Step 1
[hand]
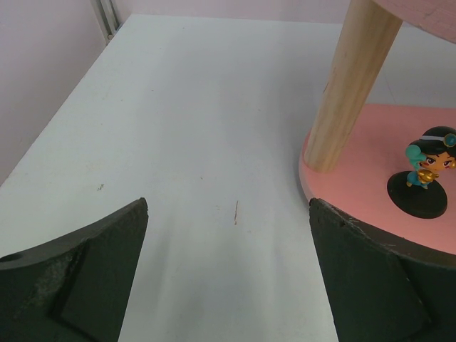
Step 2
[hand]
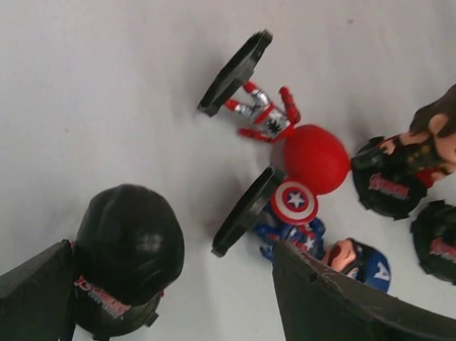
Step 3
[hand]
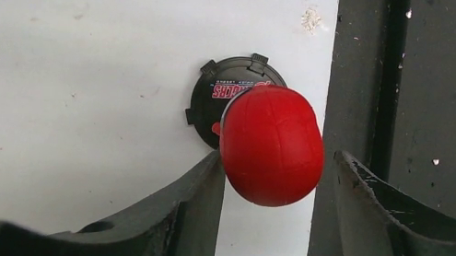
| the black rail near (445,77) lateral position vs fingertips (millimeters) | 101 to the right |
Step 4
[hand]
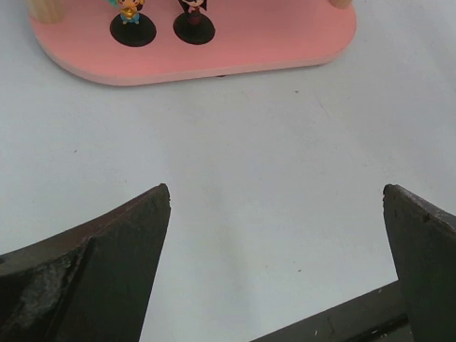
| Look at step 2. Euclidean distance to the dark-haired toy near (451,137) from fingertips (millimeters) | 166 |
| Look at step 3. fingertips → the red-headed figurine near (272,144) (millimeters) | 43 |
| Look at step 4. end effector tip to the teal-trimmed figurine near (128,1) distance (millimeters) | 310 |
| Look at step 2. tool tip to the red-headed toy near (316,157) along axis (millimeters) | 84 |
